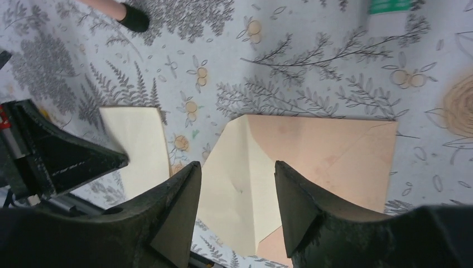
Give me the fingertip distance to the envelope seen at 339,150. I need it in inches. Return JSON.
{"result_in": 3.4}
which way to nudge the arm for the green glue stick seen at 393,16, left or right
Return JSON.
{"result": "right"}
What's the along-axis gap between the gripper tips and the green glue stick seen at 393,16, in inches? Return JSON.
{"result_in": 2.6}
